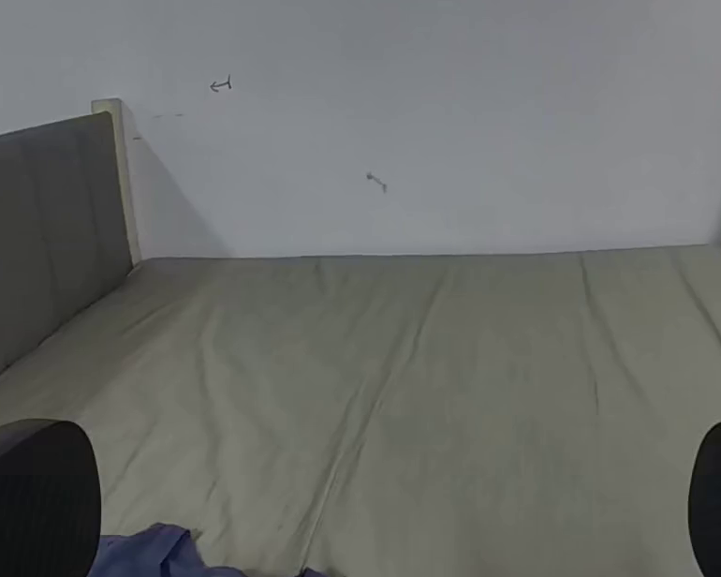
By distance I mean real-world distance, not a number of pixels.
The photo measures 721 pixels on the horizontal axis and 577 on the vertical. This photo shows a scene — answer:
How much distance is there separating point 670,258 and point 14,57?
5.310 feet

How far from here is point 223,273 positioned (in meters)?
1.105

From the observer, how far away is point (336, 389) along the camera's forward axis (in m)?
0.708

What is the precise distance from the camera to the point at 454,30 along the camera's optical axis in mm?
965

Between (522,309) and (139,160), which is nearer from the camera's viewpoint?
(522,309)

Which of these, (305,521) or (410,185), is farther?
(410,185)

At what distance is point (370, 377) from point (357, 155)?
0.538 m

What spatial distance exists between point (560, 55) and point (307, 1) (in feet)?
1.764

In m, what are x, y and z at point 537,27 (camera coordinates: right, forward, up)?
(0.359, 0.943, 0.518)

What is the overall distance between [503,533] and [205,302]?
2.262 ft

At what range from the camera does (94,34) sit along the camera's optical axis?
103.0 centimetres

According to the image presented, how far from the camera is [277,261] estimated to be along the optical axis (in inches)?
45.94

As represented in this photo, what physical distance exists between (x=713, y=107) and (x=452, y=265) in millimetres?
695

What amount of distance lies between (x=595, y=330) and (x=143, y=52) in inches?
41.93

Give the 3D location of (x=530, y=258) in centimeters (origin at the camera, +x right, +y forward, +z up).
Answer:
(35.7, 108.7, 5.7)

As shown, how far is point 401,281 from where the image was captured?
1.024 m

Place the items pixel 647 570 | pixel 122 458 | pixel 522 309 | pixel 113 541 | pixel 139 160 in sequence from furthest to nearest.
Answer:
pixel 139 160
pixel 522 309
pixel 122 458
pixel 113 541
pixel 647 570

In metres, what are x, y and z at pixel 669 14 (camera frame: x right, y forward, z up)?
(0.662, 0.894, 0.556)

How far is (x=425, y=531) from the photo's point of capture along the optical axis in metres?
0.478

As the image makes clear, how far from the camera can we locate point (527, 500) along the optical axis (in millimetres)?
497

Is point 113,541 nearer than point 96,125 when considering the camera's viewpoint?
Yes

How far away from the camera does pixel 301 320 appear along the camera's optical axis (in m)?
0.894

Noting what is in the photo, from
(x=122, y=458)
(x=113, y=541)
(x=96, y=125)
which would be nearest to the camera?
(x=113, y=541)
